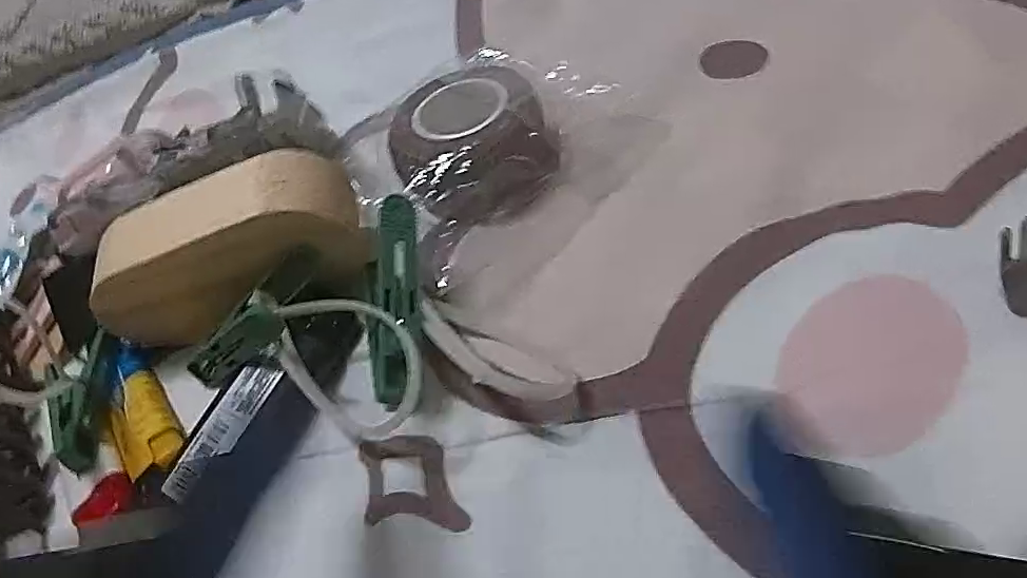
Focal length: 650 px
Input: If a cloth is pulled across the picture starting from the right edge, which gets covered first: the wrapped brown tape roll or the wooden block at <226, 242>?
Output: the wrapped brown tape roll
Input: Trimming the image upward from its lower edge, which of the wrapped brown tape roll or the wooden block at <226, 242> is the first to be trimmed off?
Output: the wooden block
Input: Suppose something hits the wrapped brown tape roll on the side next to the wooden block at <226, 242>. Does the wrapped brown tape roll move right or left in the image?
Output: right
